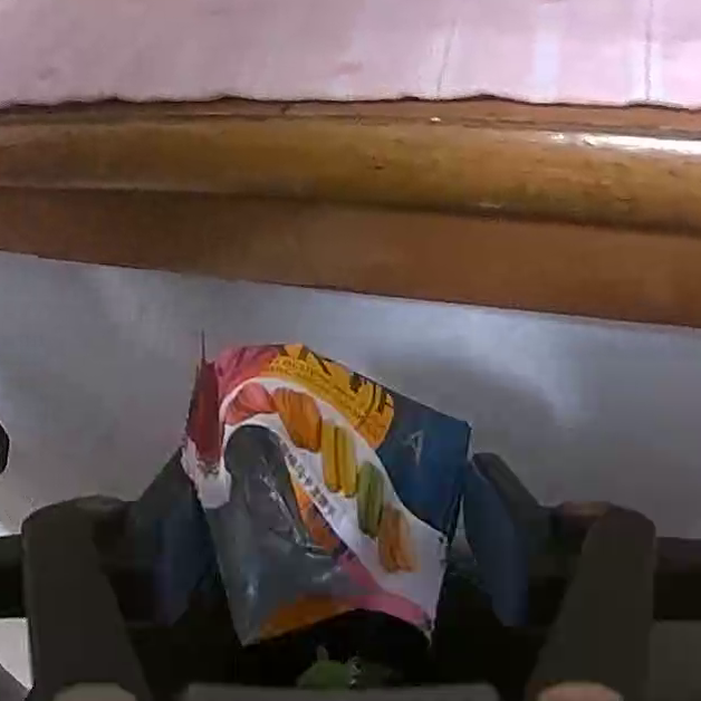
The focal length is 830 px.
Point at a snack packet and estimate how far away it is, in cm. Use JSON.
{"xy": [327, 483], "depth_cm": 11.3}
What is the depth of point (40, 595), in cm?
7.1
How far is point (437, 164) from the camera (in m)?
0.173
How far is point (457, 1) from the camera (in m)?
0.193
